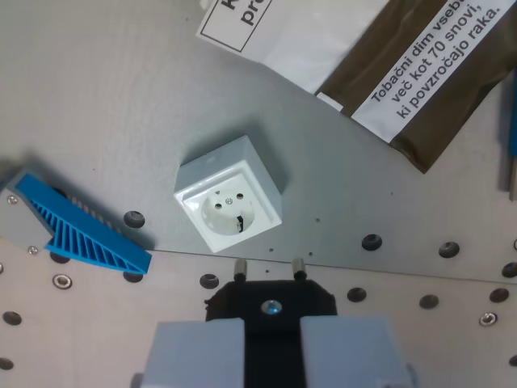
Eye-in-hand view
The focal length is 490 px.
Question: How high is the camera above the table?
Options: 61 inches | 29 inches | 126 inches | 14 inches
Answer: 14 inches

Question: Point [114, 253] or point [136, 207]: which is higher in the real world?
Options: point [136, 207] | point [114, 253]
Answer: point [114, 253]

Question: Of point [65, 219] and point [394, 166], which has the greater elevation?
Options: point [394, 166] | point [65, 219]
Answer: point [65, 219]

